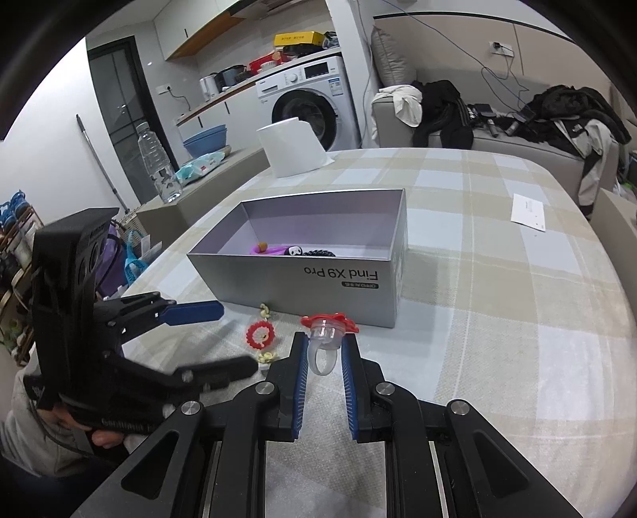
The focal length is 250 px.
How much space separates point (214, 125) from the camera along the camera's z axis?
1609 mm

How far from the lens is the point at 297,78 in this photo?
1081 millimetres

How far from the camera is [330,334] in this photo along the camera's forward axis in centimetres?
11.9

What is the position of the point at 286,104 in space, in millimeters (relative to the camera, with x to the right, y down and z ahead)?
(-242, -1049, 1216)

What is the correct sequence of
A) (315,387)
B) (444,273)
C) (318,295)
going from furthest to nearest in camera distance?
(444,273), (318,295), (315,387)

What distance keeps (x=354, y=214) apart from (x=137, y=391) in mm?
220

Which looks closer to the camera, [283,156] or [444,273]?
[444,273]

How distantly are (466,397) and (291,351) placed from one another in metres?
0.11

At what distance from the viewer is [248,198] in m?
0.45

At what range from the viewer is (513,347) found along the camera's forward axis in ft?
0.43

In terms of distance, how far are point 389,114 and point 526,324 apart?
111.3cm

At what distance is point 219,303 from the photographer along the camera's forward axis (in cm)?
20.1

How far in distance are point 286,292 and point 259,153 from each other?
23.37 inches

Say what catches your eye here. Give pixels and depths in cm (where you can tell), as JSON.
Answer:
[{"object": "grey box", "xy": [318, 279], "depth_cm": 16.0}, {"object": "white paper slip", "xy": [528, 212], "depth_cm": 22.9}, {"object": "clear plastic toy ring", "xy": [323, 346]}]

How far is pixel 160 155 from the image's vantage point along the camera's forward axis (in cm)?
43.2

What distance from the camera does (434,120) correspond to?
91.0 cm

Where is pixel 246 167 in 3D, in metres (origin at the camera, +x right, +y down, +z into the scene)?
(-0.213, -0.293, 0.591)

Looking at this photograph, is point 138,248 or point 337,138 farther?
point 337,138
